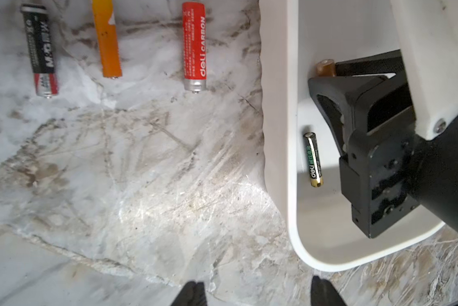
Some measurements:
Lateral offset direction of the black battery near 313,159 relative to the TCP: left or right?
Right

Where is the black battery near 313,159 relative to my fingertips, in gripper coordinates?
Right: 4.2 cm / down: 2.6 cm / forward: 12.7 cm

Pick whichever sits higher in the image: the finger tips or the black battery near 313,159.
The black battery near 313,159

